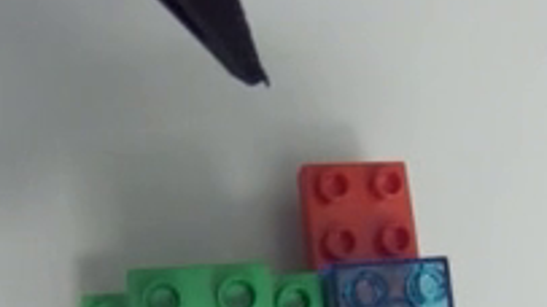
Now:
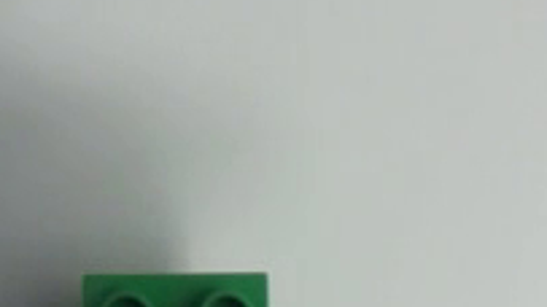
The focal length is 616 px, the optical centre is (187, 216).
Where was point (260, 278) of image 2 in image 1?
moved
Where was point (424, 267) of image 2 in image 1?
out of view
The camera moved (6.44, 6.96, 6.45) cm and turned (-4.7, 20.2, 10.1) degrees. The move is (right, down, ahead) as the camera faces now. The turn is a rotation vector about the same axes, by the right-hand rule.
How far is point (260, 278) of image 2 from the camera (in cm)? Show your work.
In image 1: it moved, so can't triangulate
Estimated depth ≈ 10.6 cm
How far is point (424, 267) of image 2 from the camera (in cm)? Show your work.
In image 1: out of view, so can't triangulate
Estimated depth ≈ 16.5 cm
